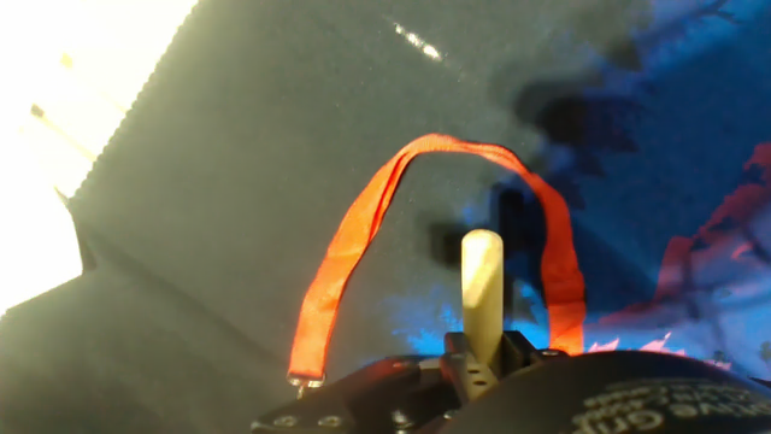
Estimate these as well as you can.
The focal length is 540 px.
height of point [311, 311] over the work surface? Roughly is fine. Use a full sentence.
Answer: Point [311, 311] is 0 centimetres above the work surface.
